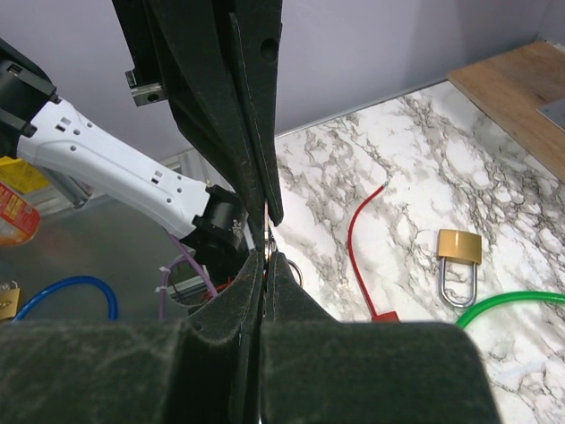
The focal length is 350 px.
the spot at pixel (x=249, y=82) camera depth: 14.4 cm
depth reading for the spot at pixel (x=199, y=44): 12.8 cm
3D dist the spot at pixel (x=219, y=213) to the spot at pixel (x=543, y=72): 68.7 cm
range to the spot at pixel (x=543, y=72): 67.4 cm
